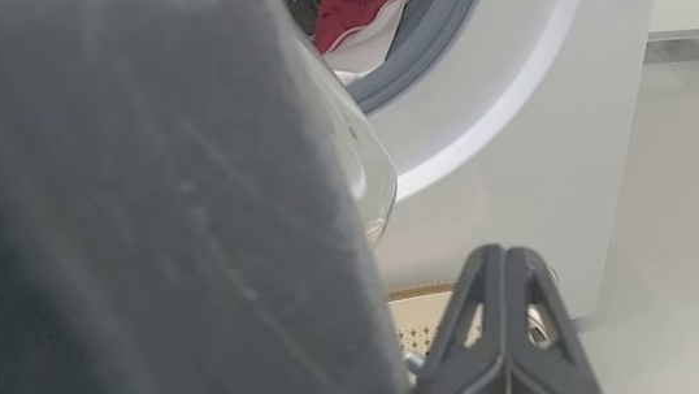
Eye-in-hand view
Tell me the distance from the viewpoint to the surface at (x=697, y=46).
a: 119 cm b: 32 cm c: 62 cm d: 229 cm
a
Tell me the distance from the viewpoint to the surface at (x=521, y=130).
a: 95 cm b: 47 cm
b
Tell me the distance from the viewpoint to the surface at (x=357, y=3).
a: 57 cm b: 41 cm
a
Tell me the distance from the viewpoint to the surface at (x=489, y=112).
a: 28 cm b: 47 cm
b
